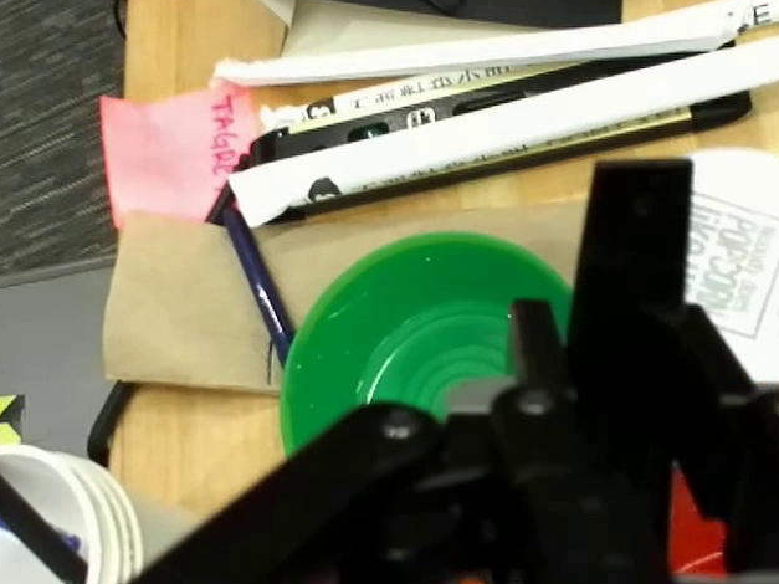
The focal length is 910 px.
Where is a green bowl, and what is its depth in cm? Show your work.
Position in the image: (401, 334)
Endpoints: (281, 418), (530, 252)
Span in the image = √((530 − 281)² + (418 − 252)²) = 299 px
Physical span ≈ 11.0 cm
Distance from the camera = focal length × physical span / span in the image = 910 × 11.0 / 299 = 33.5 cm
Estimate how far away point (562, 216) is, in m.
0.388
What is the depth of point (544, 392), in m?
0.128
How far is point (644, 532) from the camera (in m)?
0.092
